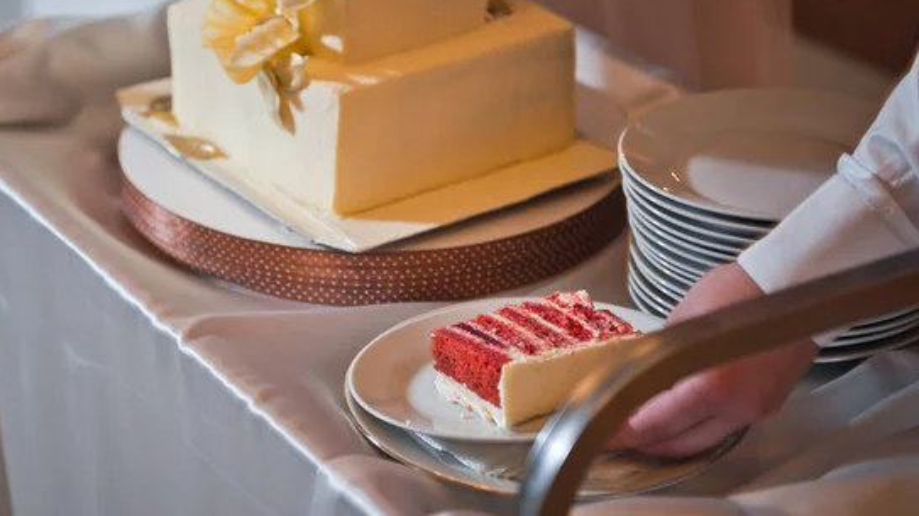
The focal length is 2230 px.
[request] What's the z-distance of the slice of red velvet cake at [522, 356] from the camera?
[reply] The z-distance from the camera to the slice of red velvet cake at [522, 356] is 149.7 centimetres.
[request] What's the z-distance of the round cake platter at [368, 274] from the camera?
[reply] The z-distance from the camera to the round cake platter at [368, 274] is 168.7 centimetres.
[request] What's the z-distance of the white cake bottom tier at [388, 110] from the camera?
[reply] The z-distance from the camera to the white cake bottom tier at [388, 110] is 173.4 centimetres.
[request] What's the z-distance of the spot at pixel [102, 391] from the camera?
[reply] The z-distance from the camera to the spot at pixel [102, 391] is 173.3 centimetres.
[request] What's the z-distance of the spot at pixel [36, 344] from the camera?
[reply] The z-distance from the camera to the spot at pixel [36, 344] is 181.8 centimetres.
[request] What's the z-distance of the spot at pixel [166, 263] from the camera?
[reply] The z-distance from the camera to the spot at pixel [166, 263] is 175.6 centimetres.
